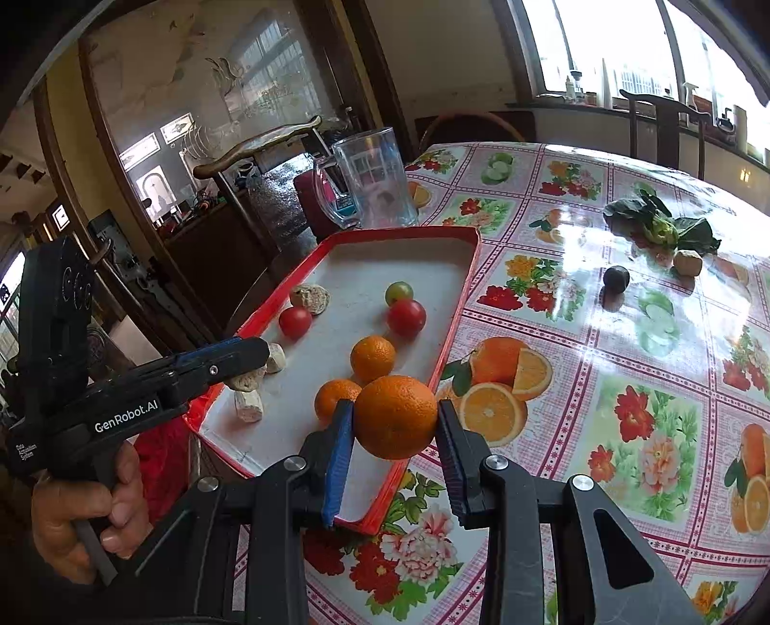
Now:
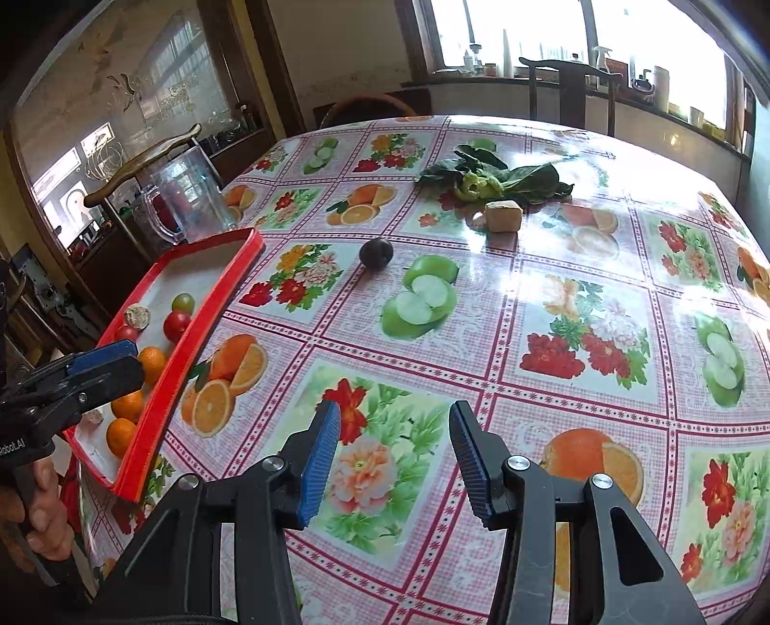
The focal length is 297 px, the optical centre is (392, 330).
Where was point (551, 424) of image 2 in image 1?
[741, 420]
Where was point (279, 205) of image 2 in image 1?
[464, 210]
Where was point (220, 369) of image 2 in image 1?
[488, 372]
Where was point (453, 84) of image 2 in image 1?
[557, 109]
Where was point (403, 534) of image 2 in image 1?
[688, 501]
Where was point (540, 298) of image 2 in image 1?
[721, 333]
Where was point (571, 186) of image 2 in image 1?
[719, 242]
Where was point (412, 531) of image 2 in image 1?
[692, 498]
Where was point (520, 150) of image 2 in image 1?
[673, 199]
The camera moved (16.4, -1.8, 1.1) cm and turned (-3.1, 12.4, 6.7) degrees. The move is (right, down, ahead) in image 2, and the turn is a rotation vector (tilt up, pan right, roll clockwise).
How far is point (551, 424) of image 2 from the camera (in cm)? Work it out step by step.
In image 1: (741, 420)
Lens distortion: too large to triangulate
Estimated depth ≈ 13.6 cm
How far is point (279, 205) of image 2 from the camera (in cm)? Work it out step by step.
In image 1: (464, 210)
Lens distortion: too large to triangulate
Estimated depth ≈ 38.6 cm
